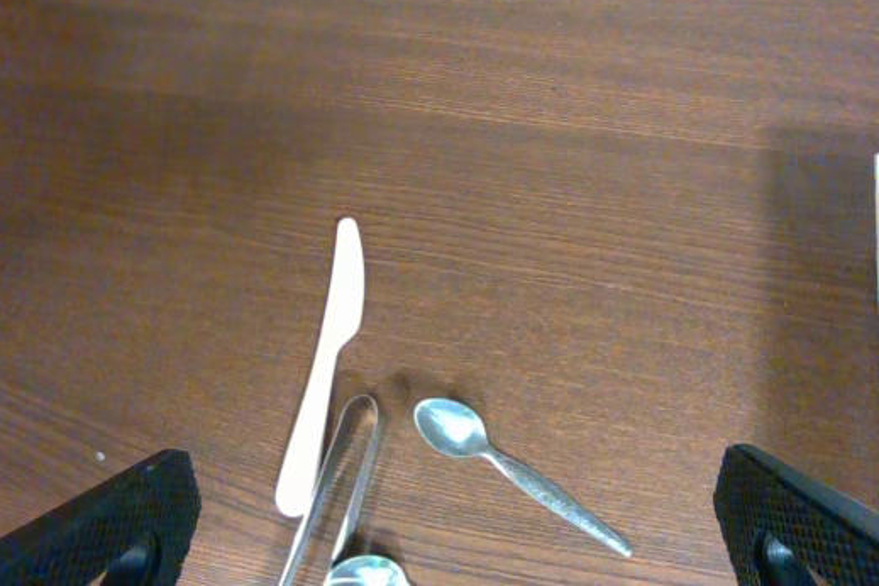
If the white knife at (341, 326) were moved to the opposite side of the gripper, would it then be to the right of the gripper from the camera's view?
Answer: yes
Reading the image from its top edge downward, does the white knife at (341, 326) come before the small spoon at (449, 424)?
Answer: yes
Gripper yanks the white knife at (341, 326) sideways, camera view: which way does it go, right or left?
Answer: right
